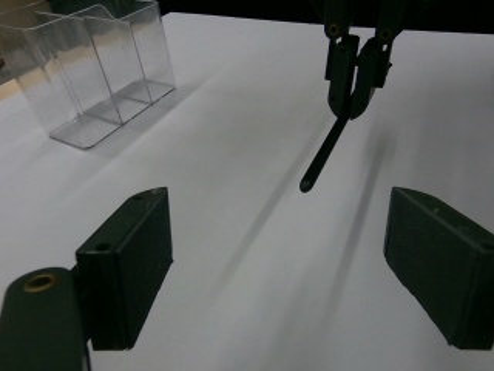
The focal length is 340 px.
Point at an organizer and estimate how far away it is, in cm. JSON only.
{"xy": [88, 61], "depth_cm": 26.3}
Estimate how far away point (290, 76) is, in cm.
37.6
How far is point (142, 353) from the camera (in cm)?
16.6
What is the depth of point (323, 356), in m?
0.161
